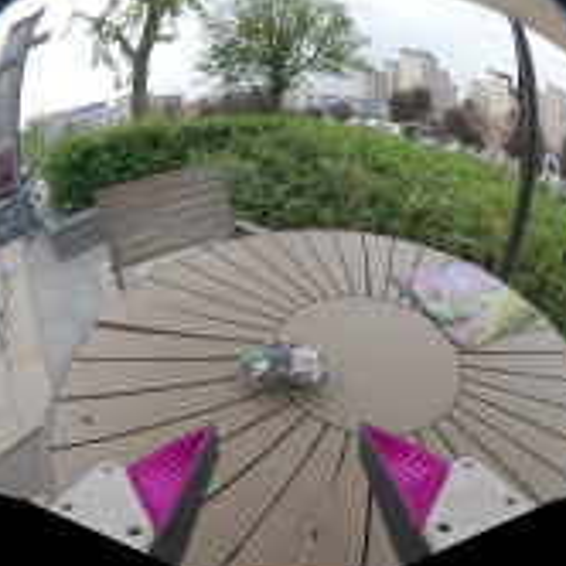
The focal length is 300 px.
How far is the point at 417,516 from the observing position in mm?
63

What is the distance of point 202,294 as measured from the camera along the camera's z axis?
472 mm

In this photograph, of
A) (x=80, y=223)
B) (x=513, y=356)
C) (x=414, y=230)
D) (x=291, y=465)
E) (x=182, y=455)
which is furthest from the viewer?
(x=80, y=223)

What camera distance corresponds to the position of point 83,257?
2535 mm

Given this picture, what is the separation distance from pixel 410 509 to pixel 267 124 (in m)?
4.247

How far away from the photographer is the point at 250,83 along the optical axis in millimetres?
5229

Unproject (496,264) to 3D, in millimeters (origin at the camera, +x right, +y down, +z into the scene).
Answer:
(1196, -142, 1369)

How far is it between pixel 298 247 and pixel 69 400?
51.4cm

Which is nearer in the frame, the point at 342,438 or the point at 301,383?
the point at 342,438

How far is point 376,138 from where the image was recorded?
2801 mm

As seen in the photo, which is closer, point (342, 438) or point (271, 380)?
point (342, 438)

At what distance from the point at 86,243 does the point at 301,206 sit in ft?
7.305

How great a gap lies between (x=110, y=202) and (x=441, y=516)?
111.1 centimetres

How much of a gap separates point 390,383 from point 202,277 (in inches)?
14.11

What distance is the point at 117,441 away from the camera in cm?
23.7

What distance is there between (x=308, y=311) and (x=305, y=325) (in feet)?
0.109

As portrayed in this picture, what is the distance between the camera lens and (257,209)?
8.445 feet

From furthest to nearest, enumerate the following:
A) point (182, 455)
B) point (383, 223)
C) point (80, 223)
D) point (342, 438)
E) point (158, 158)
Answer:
point (158, 158)
point (80, 223)
point (383, 223)
point (342, 438)
point (182, 455)

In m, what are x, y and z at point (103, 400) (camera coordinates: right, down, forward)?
(-0.210, 0.129, 0.280)

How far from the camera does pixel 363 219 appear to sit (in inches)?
76.69

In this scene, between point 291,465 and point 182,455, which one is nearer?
point 182,455

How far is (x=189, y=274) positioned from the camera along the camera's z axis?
0.530m

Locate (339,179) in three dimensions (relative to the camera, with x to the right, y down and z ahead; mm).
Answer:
(411, -785, 2113)
